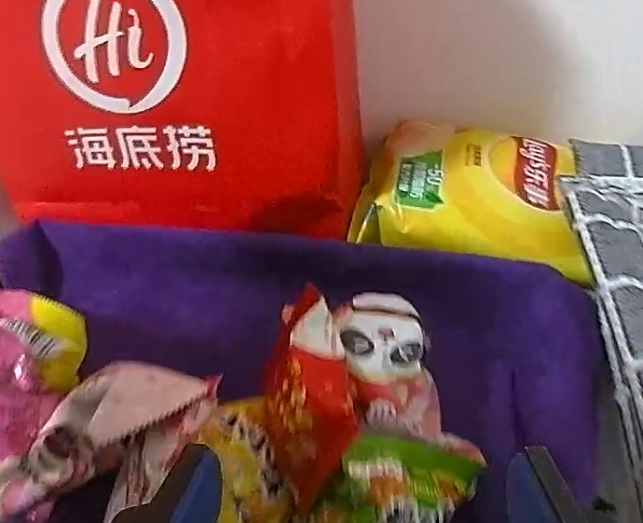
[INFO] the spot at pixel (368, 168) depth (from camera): 0.378 m
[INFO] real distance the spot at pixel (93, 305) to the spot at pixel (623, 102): 0.376 m
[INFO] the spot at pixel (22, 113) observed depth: 0.297 m
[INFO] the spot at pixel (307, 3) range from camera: 0.230 m
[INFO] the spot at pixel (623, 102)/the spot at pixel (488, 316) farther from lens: The spot at pixel (623, 102)
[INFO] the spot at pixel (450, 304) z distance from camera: 0.295 m
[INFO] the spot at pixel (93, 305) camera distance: 0.333 m
